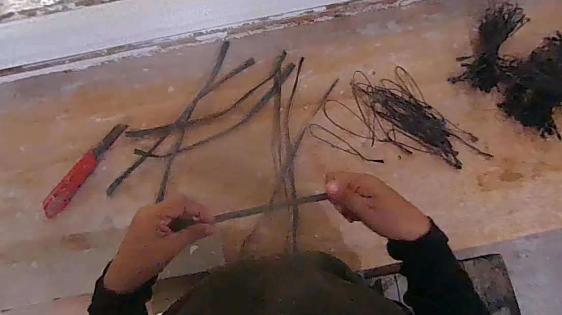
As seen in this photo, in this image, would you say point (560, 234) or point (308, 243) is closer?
point (308, 243)

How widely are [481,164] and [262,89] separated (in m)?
0.41

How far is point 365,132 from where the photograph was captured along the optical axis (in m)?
0.59

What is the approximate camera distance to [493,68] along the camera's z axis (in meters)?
0.60

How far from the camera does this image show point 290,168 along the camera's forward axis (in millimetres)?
570

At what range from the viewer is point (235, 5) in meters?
0.58

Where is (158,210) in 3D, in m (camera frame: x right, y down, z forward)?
(-0.128, 0.055, 0.344)

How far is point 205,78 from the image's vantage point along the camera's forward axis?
589 millimetres

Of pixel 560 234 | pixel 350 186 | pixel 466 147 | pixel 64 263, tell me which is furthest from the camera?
pixel 560 234

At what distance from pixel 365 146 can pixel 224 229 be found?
283mm

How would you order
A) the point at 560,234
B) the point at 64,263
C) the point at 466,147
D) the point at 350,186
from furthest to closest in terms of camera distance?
1. the point at 560,234
2. the point at 466,147
3. the point at 64,263
4. the point at 350,186

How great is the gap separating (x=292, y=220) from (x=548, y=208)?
43.9 cm

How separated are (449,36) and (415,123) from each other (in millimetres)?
192

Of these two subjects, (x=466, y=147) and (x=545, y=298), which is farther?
(x=545, y=298)

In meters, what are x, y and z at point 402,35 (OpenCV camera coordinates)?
(0.233, -0.233, 0.627)

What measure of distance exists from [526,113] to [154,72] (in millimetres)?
683

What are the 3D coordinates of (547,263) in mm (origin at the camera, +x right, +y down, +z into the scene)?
(1001, 401, 1231)

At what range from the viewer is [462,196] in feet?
1.86

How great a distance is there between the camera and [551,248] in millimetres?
1223

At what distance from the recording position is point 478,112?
1.936 ft

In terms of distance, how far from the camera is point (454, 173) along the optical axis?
57.0cm

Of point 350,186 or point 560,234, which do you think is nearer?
point 350,186

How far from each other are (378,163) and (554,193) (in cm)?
30.6
